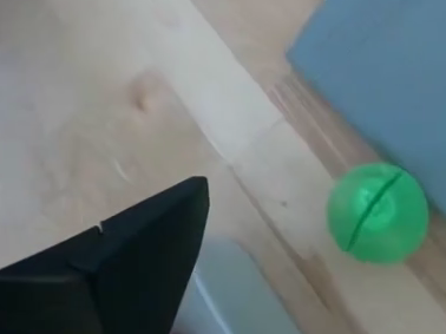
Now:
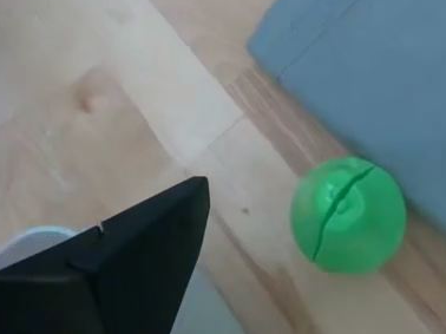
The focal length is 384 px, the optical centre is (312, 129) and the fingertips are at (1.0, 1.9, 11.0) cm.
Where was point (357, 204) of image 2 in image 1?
[389, 207]
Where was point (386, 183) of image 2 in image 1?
[412, 188]
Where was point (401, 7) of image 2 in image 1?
[429, 22]
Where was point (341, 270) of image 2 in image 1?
[372, 260]
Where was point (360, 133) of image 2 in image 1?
[387, 138]
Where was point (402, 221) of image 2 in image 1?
[426, 220]
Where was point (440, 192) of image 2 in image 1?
out of view
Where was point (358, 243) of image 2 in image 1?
[388, 239]
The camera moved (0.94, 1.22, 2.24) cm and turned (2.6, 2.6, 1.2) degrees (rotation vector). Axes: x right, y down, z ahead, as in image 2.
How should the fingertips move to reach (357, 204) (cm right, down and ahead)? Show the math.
In image 1: (389, 207)
Lens distortion: small
Corrected for the turn = (389, 207) rotated by (-2.6, -2.6, -1.2) degrees = (374, 223)
Disparity in y = 223 - 204 = 19 px
Pixels from centre = 223 - 129 = 94 px
Depth = (focal length * move down - pixels from centre * move ahead) / disparity = (384 * 1.22 - 94 * 2.24) / 19 = (468.48 - 210.56) / 19 = 257.92 / 19 = 13.6 cm
Right of the camera = (x - centre x) * depth / focal length = (357 - 312) * 13.6 / 384 = 1.6 cm
Down from the camera = (y - centre y) * depth / focal length = (204 - 129) * 13.6 / 384 = 2.7 cm
Offset = (right, down, depth) - fingertips = (1.6, 2.7, 13.6) - (1.0, 1.9, 11.0) = (0.6, 0.8, 2.6) cm
Between the fingers? no
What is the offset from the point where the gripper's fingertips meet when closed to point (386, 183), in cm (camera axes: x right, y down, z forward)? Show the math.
In image 1: (412, 188)
Lens distortion: small
Corrected for the turn = (412, 188) rotated by (-2.6, -2.6, -1.2) degrees = (396, 203)
Disparity in y = 203 - 183 = 20 px
Pixels from centre = 203 - 129 = 74 px
Depth = (focal length * move down - pixels from centre * move ahead) / disparity = (384 * 1.22 - 74 * 2.24) / 20 = (468.48 - 165.76) / 20 = 302.72 / 20 = 15.1 cm
Right of the camera = (x - centre x) * depth / focal length = (386 - 312) * 15.1 / 384 = 2.9 cm
Down from the camera = (y - centre y) * depth / focal length = (183 - 129) * 15.1 / 384 = 2.1 cm
Offset = (right, down, depth) - fingertips = (2.9, 2.1, 15.1) - (1.0, 1.9, 11.0) = (1.9, 0.2, 4.1) cm
Between the fingers? no
